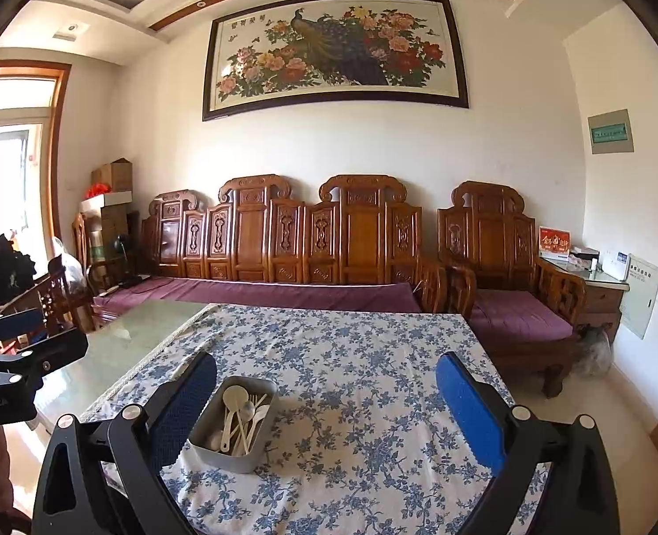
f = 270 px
1. Depth estimate for point [418, 400], please.
A) 2.4 m
B) 0.5 m
C) 1.1 m
B
2. From point [290, 484], how far is point [418, 400]?
A) 0.2 m
B) 0.1 m
C) 0.3 m
C
3. Let me know how far beyond point [421, 461] point [423, 228] sits along the viewing direction.
A) 0.3 m
B) 0.6 m
C) 1.2 m
C
